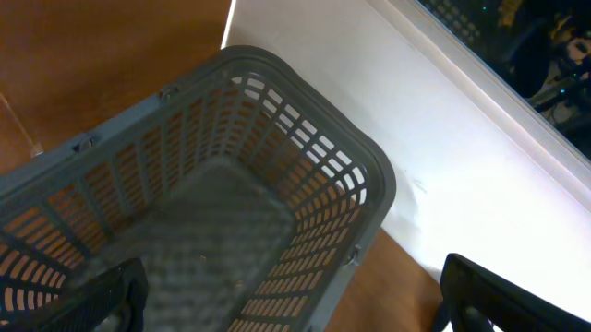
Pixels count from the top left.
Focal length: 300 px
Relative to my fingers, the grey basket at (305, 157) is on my right.
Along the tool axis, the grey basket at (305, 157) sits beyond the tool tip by 0.382 metres.
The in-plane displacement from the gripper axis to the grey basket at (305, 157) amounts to 0.013 metres to the right and 0.132 metres down.
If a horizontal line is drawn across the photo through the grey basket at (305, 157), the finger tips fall below it.
